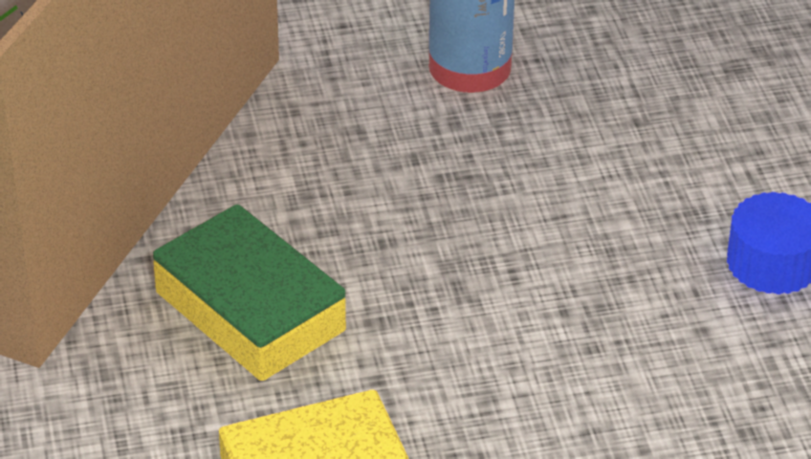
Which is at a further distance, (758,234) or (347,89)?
(347,89)

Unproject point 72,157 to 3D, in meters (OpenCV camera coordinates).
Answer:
(-0.180, -0.039, 1.346)

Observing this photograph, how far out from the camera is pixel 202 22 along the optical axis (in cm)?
145.6

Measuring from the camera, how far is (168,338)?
4.603 feet

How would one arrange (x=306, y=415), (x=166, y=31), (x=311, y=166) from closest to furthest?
(x=306, y=415)
(x=166, y=31)
(x=311, y=166)

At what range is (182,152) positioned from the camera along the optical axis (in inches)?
58.43

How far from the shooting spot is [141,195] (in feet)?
4.744

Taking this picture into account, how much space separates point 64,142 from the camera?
4.369 feet

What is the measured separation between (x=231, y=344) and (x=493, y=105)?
26.9 centimetres

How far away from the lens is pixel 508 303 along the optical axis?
142.6 centimetres

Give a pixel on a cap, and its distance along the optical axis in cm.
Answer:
[771, 243], 142.0 cm

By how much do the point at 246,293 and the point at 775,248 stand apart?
30.1cm

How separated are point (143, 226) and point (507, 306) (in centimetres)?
22.0

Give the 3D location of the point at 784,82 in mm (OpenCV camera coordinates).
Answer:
(239, -92, 1574)

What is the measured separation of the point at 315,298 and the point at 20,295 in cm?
16.1

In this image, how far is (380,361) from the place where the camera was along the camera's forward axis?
54.75 inches

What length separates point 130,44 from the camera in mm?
1373

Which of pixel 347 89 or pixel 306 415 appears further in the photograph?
pixel 347 89
